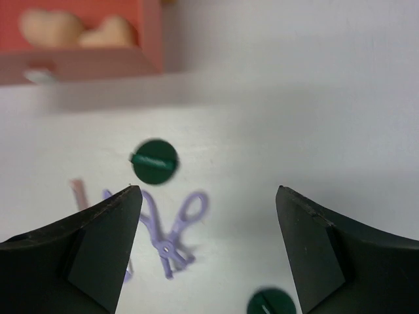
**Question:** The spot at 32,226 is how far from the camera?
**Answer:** roughly 30.3 cm

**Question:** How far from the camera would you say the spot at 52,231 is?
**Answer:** roughly 8.2 cm

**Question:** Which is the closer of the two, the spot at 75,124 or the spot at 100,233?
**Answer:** the spot at 100,233

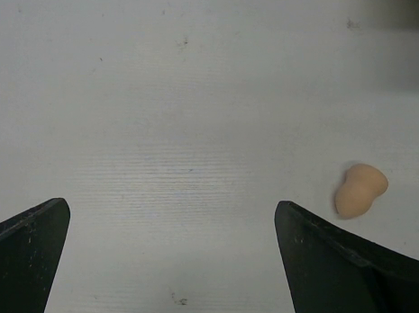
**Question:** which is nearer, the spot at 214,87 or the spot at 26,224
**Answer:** the spot at 26,224

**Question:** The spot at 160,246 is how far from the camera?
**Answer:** roughly 34.2 cm

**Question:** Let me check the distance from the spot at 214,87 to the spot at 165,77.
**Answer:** roughly 5.4 cm

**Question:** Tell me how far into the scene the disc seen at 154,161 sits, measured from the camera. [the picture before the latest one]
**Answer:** roughly 29.0 cm

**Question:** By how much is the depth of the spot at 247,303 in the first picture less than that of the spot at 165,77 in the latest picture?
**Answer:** 10.6 cm

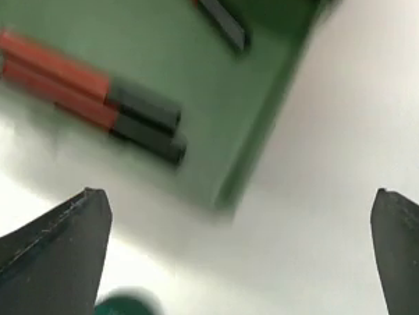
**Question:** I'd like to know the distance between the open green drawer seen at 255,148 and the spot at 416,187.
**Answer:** roughly 24.3 cm

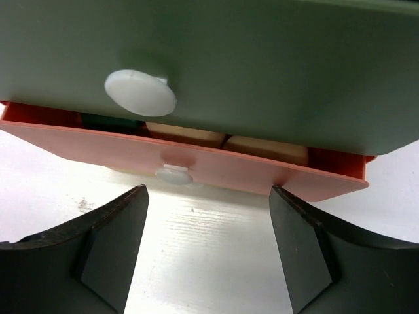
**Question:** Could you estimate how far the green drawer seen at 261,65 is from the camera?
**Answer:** roughly 6.3 cm

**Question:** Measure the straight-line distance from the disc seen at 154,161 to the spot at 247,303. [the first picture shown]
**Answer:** roughly 18.4 cm

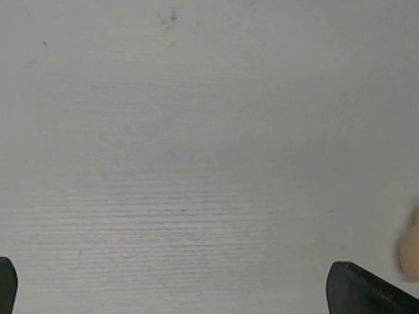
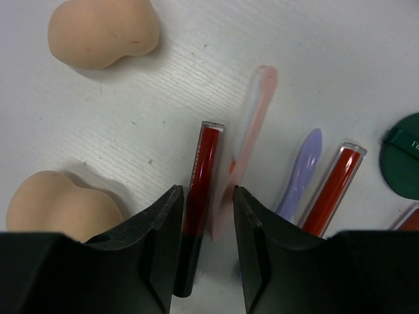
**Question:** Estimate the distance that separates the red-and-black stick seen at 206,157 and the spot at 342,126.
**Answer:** roughly 8.2 cm

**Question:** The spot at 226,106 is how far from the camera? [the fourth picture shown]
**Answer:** roughly 8.4 cm

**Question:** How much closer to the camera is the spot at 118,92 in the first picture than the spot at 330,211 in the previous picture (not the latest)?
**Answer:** 6.8 cm

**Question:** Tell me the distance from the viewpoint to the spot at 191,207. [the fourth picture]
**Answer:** roughly 25.0 cm

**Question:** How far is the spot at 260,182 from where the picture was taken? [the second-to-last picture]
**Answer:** roughly 37.0 cm

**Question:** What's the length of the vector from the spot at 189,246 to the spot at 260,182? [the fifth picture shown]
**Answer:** roughly 6.6 cm

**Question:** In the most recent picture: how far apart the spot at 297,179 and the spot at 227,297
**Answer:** roughly 8.6 cm

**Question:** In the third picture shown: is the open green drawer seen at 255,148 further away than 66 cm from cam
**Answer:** no

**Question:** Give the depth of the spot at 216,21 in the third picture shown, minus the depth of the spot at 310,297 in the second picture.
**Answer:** 18.5 cm

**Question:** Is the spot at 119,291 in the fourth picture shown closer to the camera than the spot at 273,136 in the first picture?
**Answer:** yes

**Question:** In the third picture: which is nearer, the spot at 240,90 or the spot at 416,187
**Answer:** the spot at 240,90

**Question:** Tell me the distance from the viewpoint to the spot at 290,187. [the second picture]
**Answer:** roughly 36.7 cm

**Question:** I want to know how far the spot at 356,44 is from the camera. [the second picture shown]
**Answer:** roughly 40.8 cm

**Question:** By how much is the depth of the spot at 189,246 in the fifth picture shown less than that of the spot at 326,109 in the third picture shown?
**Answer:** 11.1 cm

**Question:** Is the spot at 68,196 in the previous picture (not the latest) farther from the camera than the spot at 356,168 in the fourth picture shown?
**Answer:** yes

